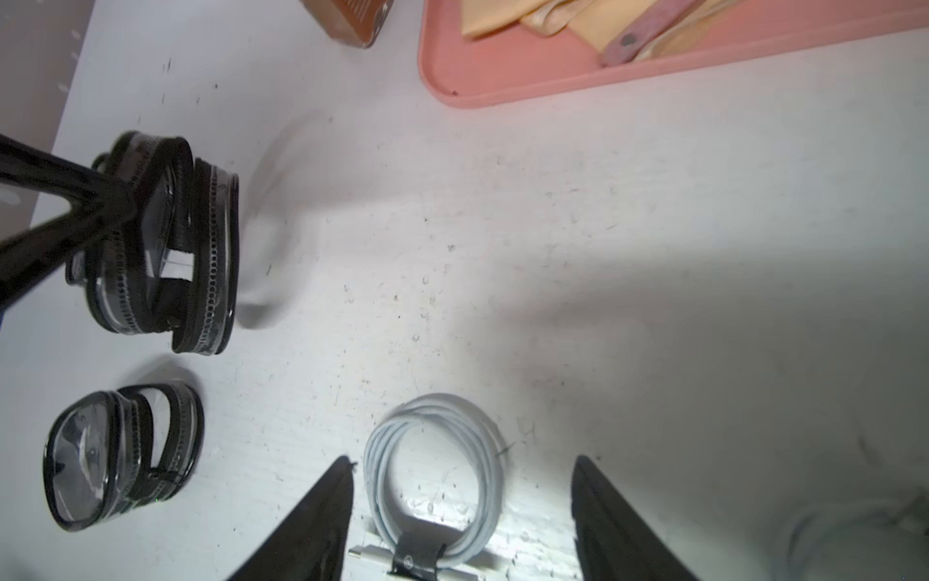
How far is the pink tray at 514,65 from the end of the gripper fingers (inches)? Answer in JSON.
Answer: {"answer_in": 7.2}
